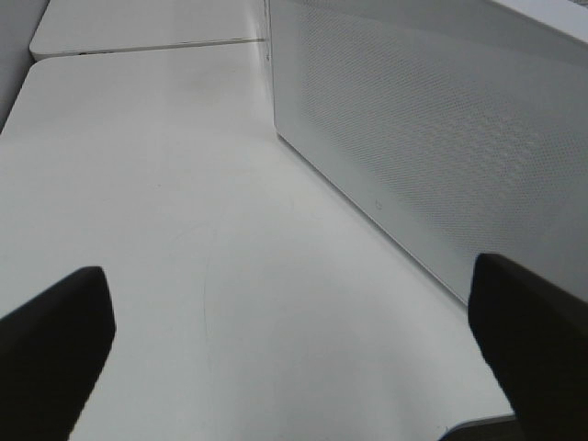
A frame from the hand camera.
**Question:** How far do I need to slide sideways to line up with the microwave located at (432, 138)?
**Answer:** Should be 10.5 cm to the right.

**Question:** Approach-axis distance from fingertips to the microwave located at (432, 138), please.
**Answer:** The microwave located at (432, 138): 22.2 cm.

